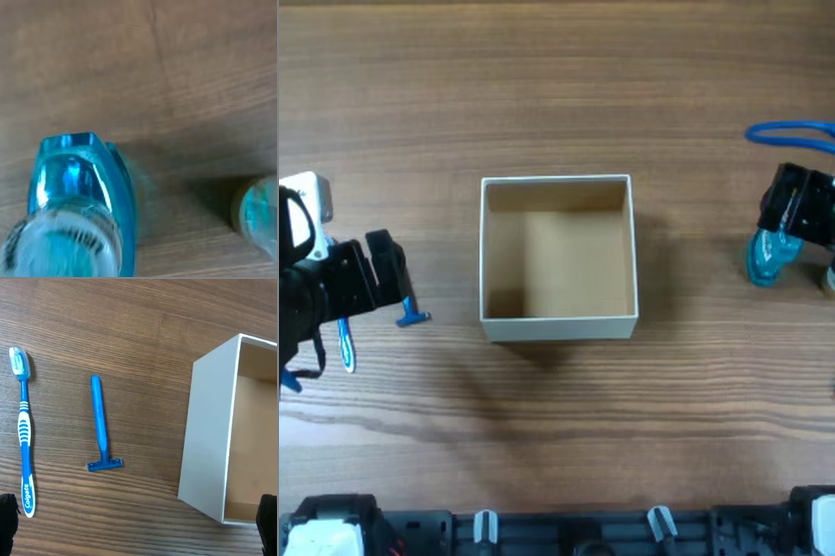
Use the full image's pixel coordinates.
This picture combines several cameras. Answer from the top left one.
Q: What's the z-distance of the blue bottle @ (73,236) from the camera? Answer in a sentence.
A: I'd say 0.101 meters.
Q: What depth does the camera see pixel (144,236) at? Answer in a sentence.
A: It's 0.268 meters away.
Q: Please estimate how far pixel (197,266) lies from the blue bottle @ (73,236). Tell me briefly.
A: Estimated: 0.185 meters.
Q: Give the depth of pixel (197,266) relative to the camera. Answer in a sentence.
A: Pixel (197,266) sits about 0.268 meters away.
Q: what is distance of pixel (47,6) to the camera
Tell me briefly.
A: 0.275 meters or so.
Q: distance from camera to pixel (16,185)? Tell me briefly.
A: Approximately 0.268 meters.
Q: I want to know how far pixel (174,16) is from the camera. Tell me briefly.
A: Estimated at 0.276 meters.
